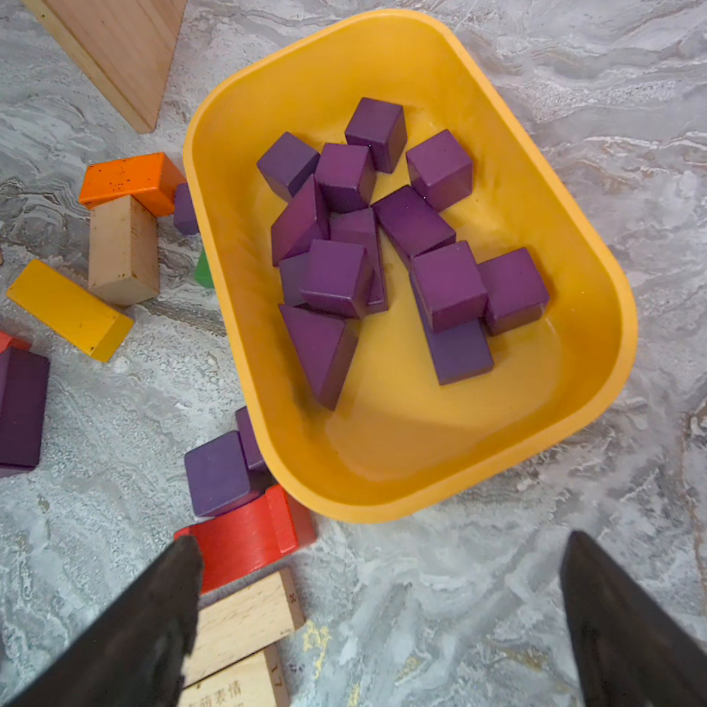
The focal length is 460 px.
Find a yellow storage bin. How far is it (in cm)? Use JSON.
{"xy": [411, 440], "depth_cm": 23.6}
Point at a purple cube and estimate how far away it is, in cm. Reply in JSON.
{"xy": [289, 162], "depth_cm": 28.1}
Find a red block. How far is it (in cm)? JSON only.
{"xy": [254, 535], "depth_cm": 22.3}
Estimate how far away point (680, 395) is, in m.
0.23
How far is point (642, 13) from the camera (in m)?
0.32
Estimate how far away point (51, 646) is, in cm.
23.5
